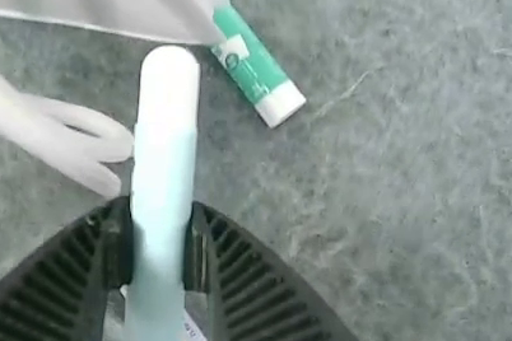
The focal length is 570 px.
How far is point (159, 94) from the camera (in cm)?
12.7
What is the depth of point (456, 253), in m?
0.254
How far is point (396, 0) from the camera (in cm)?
28.8
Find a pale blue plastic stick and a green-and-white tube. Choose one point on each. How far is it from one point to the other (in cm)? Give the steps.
Pale blue plastic stick: pixel (163, 118), depth ≈ 12.5 cm
Green-and-white tube: pixel (252, 68), depth ≈ 25.0 cm
Offset across the image ≈ 3.9 cm
Depth offset = 25.0 - 12.5 = 12.5 cm
Straight-line distance = sqrt(offset across the image^2 + depth offset^2) = sqrt(3.9^2 + 12.5^2) = 13.1 cm
